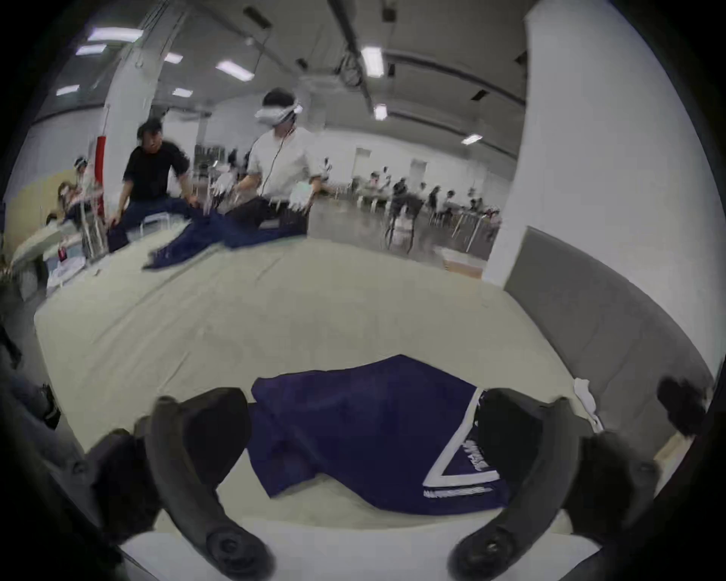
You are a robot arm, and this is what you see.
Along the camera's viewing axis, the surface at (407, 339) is 52.0 centimetres out.
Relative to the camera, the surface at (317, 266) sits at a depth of 76.6 centimetres.
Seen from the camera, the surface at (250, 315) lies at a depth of 46.2 centimetres.
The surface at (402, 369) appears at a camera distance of 41.6 centimetres.
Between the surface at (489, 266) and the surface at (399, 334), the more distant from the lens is the surface at (489, 266).
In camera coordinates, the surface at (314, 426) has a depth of 28.3 centimetres.
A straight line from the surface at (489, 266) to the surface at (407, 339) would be 128.0 centimetres long.
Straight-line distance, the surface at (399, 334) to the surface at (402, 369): 12.5 centimetres.
